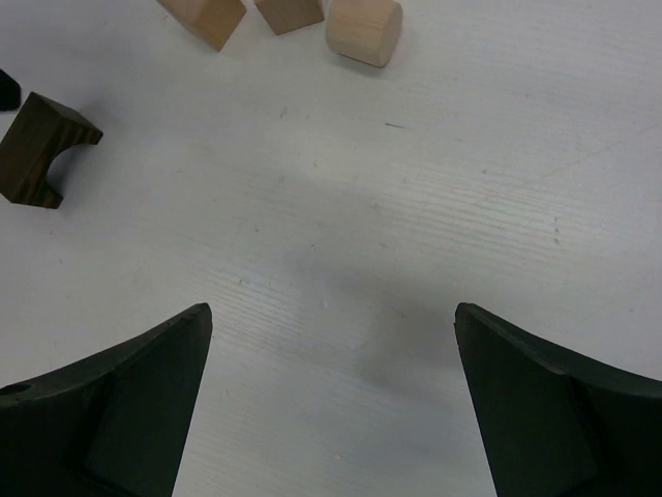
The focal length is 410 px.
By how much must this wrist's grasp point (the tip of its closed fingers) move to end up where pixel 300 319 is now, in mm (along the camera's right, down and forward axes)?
(-19, 16, 68)

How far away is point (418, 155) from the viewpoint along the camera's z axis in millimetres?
207

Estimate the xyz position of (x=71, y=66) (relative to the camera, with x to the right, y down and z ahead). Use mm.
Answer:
(-171, -120, 257)

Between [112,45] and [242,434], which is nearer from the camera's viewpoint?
[242,434]

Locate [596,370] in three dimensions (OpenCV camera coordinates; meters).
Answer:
(0.054, 0.024, 0.084)

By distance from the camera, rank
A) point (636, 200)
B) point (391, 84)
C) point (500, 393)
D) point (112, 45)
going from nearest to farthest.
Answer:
1. point (500, 393)
2. point (636, 200)
3. point (391, 84)
4. point (112, 45)

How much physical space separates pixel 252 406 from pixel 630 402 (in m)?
0.19

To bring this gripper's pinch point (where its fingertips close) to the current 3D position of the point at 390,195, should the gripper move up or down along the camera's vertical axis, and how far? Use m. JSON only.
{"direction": "up", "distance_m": 0.049}

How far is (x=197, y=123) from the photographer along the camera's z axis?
0.24 m

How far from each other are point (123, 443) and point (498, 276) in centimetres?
16.7

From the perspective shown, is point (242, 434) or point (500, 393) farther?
point (242, 434)

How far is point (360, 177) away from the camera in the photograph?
0.700 ft

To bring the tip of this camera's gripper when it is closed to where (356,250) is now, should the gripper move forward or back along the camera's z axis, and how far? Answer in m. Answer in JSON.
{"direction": "forward", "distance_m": 0.063}

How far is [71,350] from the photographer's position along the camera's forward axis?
0.815ft

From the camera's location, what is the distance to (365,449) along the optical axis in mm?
207

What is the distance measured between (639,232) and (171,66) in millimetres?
265

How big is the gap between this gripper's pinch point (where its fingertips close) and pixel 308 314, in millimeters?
70

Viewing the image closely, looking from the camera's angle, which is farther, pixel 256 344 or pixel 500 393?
pixel 256 344

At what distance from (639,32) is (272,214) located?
196 mm

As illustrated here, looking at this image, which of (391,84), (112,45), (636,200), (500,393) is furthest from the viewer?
(112,45)

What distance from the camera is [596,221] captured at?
18.7 centimetres

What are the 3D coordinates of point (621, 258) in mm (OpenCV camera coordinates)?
(129, 2, 184)

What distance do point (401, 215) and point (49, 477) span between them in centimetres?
17.2

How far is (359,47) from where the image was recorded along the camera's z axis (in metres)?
0.20

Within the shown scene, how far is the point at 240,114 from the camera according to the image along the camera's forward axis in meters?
0.23

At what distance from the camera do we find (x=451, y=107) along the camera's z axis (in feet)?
0.67

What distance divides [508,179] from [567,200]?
2.8 cm
